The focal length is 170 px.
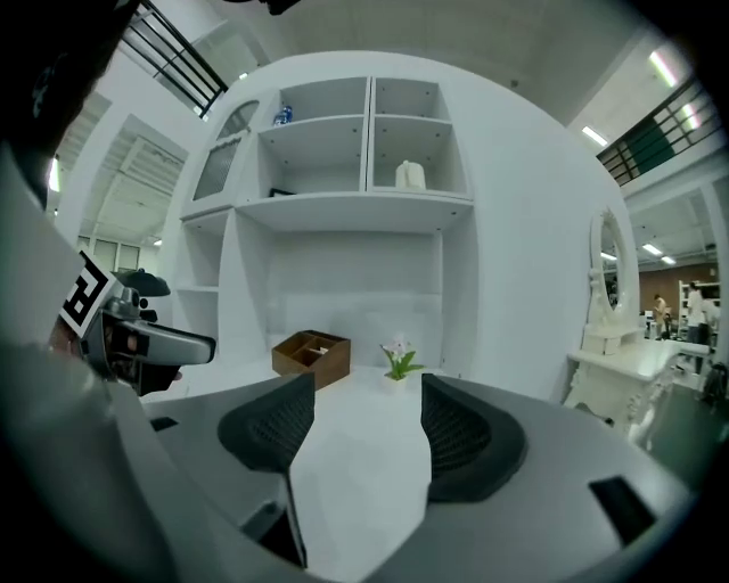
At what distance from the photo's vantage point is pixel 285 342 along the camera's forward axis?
0.52 m

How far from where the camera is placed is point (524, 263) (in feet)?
1.46

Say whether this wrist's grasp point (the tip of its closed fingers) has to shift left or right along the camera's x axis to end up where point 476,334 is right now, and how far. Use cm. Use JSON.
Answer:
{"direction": "right", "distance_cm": 28.2}

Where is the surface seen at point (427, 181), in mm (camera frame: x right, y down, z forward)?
(258, -452, 624)

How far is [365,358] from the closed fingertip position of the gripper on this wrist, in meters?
0.53

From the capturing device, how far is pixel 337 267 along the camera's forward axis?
0.66m

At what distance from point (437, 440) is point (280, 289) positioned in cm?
72.7

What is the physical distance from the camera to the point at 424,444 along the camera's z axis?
8.97 inches

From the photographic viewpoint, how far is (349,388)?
42.5 cm

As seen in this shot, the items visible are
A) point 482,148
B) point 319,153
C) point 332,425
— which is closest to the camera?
point 332,425

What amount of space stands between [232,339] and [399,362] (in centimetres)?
49.7

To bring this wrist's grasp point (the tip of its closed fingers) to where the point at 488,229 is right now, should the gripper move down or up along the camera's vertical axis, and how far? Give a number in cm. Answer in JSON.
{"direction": "up", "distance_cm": 21.3}

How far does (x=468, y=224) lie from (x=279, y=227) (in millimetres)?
646

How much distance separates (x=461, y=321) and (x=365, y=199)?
430mm

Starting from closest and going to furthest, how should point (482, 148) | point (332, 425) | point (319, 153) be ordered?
1. point (332, 425)
2. point (482, 148)
3. point (319, 153)

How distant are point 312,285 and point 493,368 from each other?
2.319 feet

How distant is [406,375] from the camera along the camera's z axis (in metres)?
0.42

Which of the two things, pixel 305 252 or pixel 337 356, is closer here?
pixel 337 356

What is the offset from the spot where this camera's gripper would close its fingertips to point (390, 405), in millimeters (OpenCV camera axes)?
(64, 214, 245)

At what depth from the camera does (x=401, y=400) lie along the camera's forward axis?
0.38 metres

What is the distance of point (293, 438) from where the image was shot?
0.210 ft

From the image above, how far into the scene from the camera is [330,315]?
0.66 meters

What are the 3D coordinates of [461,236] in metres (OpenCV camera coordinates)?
(0.286, -0.160, 0.460)

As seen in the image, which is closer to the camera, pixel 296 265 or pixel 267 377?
pixel 267 377

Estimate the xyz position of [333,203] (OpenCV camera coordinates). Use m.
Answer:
(-0.088, -0.238, 0.438)

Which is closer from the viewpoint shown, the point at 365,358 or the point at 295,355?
the point at 295,355

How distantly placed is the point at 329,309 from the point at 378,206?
1.351 ft
